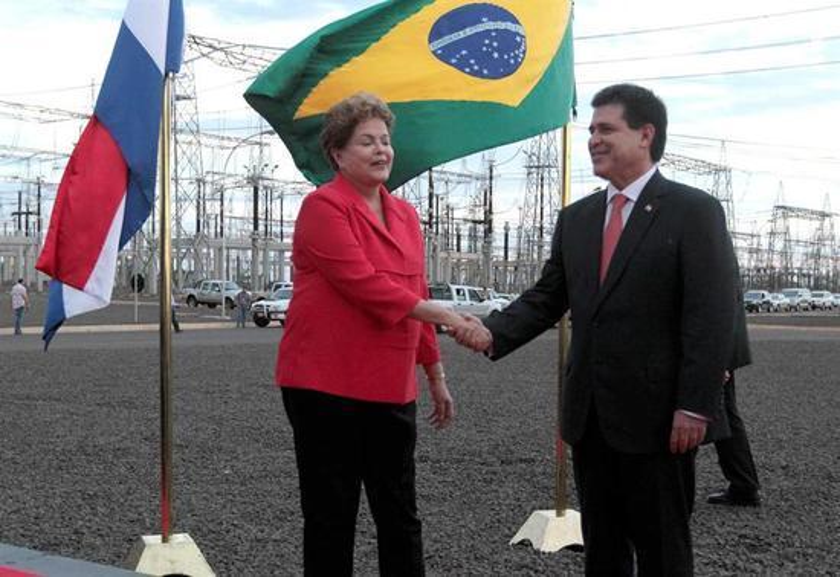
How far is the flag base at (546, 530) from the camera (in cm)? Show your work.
Edges: (509, 541), (582, 539)
True size ~ 37.0 cm
Size in pixels = sqrt((582 - 509)**2 + (541 - 539)**2) = 73 px
Focal length ~ 1110 px
Distance = focal length * true size / size in pixels = 1110 * 37.0 / 73 = 562.6 cm
